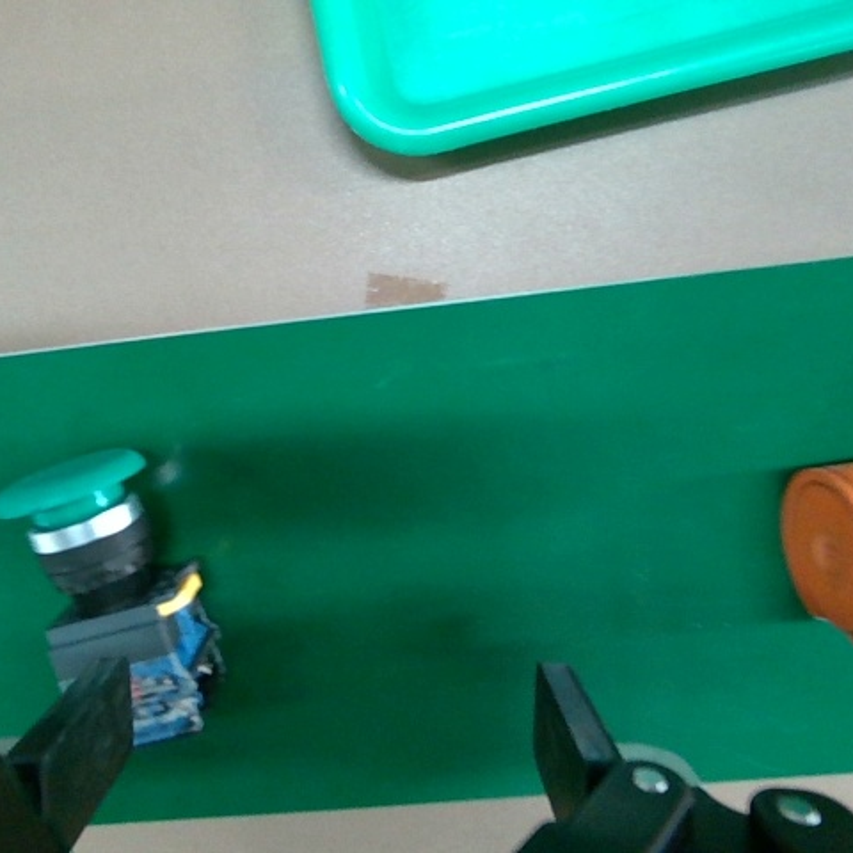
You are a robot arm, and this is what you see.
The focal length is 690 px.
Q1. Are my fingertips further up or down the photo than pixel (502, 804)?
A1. Up.

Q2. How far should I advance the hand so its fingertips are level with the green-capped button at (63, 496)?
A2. 0.019 metres.

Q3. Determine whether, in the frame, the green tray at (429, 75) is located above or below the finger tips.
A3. Above.

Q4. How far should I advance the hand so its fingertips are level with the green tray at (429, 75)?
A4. 0.099 metres.

